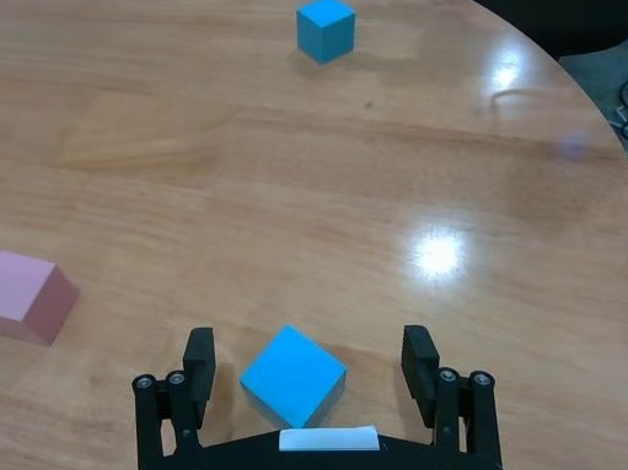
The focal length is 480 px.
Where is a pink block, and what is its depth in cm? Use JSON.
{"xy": [22, 296], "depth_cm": 21.1}
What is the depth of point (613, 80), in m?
1.438
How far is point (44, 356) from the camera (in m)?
0.226
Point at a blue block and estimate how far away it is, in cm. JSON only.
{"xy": [296, 378], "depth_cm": 18.2}
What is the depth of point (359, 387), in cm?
20.8
